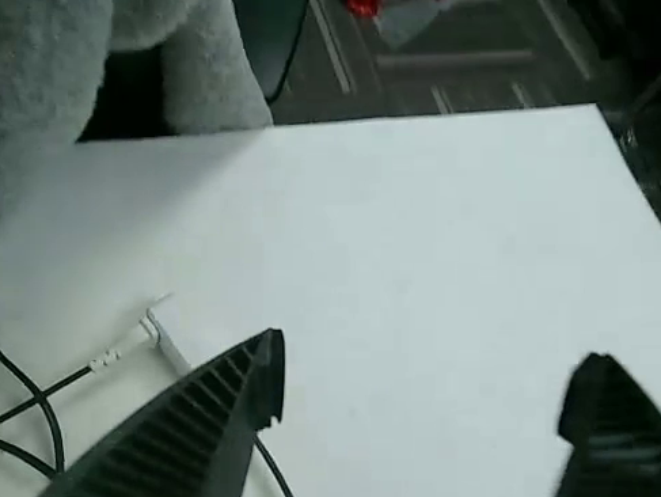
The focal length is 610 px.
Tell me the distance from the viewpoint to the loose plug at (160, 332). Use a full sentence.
In camera coordinates, the loose plug at (160, 332) has a depth of 33.4 cm.

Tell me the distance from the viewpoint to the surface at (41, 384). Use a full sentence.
In camera coordinates, the surface at (41, 384) has a depth of 33.0 cm.

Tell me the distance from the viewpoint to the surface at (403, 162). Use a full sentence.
In camera coordinates, the surface at (403, 162) has a depth of 45.4 cm.

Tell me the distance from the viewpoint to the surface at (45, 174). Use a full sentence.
In camera coordinates, the surface at (45, 174) has a depth of 39.3 cm.

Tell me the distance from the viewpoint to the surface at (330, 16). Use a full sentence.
In camera coordinates, the surface at (330, 16) has a depth of 158.7 cm.

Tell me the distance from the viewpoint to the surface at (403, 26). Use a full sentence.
In camera coordinates, the surface at (403, 26) has a depth of 161.5 cm.

